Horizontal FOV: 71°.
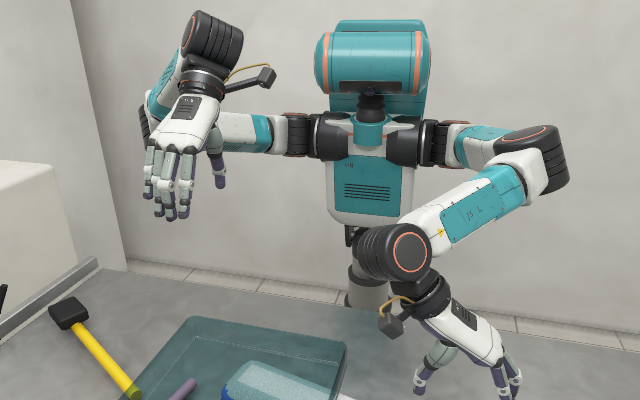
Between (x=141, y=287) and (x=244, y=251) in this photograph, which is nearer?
(x=141, y=287)

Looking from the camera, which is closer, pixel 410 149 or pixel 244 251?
pixel 410 149

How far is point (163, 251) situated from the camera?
8.967 feet

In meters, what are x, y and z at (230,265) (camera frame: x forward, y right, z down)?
(2.635, -0.522, 0.382)

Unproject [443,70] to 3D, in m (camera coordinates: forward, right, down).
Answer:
(1.907, 0.521, -0.547)

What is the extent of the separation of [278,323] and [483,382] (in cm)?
43.9

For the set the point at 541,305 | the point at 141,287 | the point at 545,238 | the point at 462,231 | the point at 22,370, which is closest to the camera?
the point at 462,231

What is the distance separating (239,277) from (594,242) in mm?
1821

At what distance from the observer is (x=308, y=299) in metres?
2.426

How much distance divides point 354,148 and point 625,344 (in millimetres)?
1833

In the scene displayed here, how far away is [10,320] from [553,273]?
6.922ft

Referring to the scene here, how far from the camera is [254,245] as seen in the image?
2.531 meters

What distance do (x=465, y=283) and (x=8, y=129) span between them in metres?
2.180

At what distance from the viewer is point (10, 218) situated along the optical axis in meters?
1.457

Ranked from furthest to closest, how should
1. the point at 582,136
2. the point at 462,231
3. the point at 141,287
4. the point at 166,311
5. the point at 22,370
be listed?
the point at 582,136 > the point at 141,287 > the point at 166,311 > the point at 22,370 > the point at 462,231

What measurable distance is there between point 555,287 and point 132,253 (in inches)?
93.76

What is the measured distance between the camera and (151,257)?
9.118ft

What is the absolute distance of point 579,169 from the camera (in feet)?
6.282

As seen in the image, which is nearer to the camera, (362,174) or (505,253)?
(362,174)

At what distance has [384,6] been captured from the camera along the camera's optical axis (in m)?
1.872

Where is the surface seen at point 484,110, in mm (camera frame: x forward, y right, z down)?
(1925, 701, -381)

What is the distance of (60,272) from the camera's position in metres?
1.675

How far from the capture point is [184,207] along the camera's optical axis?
0.574m
